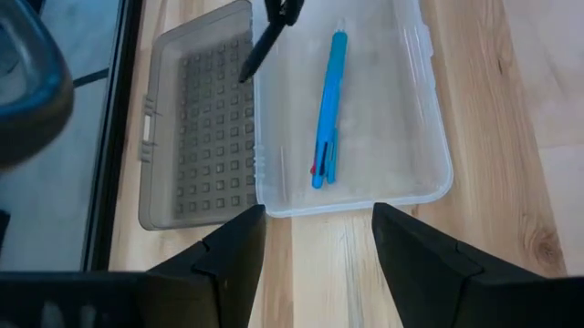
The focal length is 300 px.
<question>Q: how far are the fingertips from the dotted lid at (197, 137) (millimeters)? A rough figure will do.</question>
<answer>232 millimeters.</answer>
